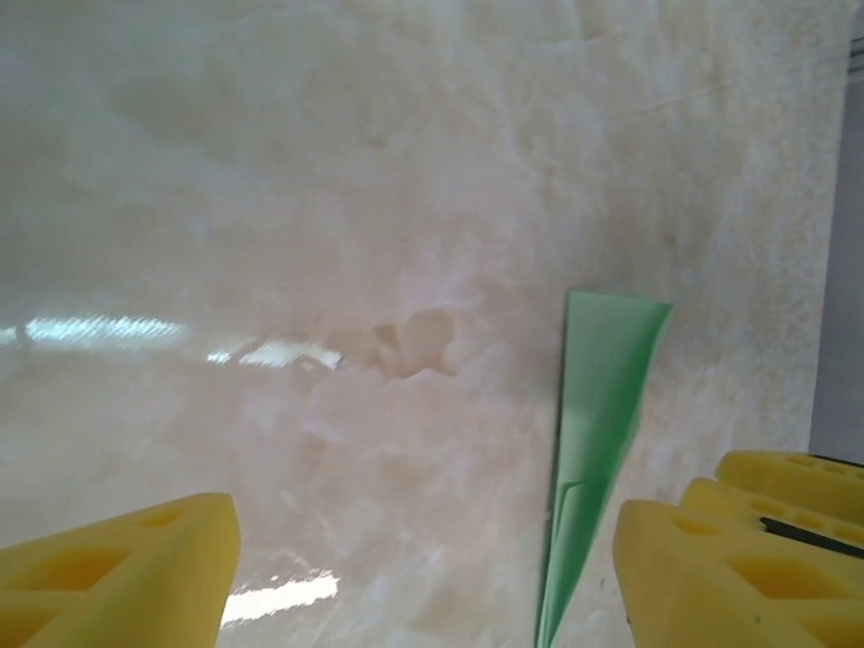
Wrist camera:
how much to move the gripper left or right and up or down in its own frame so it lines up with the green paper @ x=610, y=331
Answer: Right 103 mm, down 61 mm.
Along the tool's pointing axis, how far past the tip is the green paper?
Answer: 199 mm.
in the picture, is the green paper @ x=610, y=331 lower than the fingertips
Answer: No.
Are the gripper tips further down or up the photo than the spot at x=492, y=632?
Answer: Up.
